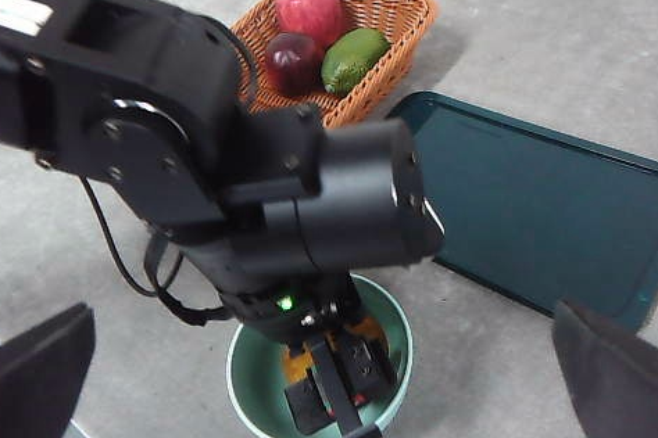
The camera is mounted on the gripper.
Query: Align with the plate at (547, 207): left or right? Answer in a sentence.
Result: The side of the gripper that the plate is on is the right.
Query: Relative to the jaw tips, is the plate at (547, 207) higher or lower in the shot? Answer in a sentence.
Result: In the shot, the plate at (547, 207) appears higher than the jaw tips.
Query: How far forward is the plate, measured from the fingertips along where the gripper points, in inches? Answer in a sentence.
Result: Looking down the gripper's axis, the fingertips are behind the plate by 13.6 inches.
